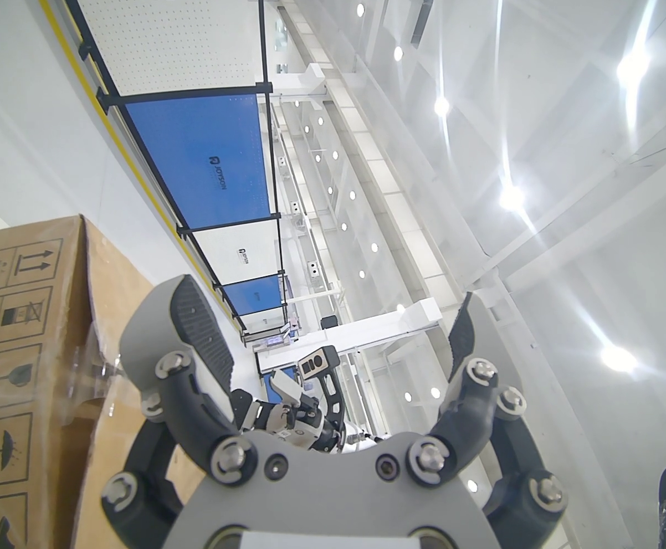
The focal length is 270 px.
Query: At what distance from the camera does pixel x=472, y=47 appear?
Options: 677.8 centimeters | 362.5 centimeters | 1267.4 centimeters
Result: 677.8 centimeters
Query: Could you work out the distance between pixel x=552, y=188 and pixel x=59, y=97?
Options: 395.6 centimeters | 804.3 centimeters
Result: 804.3 centimeters
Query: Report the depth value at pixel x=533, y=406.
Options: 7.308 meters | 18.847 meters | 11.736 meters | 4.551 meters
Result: 7.308 meters
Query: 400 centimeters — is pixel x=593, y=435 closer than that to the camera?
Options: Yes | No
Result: No
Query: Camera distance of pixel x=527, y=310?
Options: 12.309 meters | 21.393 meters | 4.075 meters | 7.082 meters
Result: 7.082 meters
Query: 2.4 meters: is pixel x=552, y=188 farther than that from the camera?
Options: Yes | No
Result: Yes
